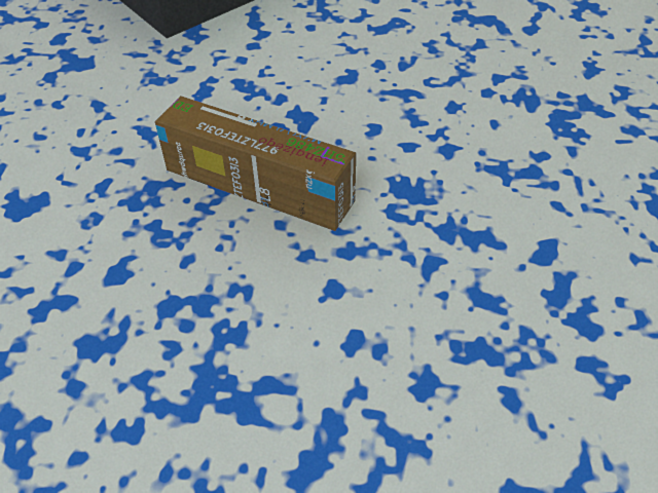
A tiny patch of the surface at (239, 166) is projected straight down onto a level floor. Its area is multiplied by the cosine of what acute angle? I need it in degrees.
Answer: 90°
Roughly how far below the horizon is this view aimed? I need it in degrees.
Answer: 49°
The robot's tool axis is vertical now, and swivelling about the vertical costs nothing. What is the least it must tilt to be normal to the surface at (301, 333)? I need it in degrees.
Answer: 0°
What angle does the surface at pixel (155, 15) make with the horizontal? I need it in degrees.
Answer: 90°
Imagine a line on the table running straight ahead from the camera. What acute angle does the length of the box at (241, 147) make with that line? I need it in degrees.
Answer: 63°
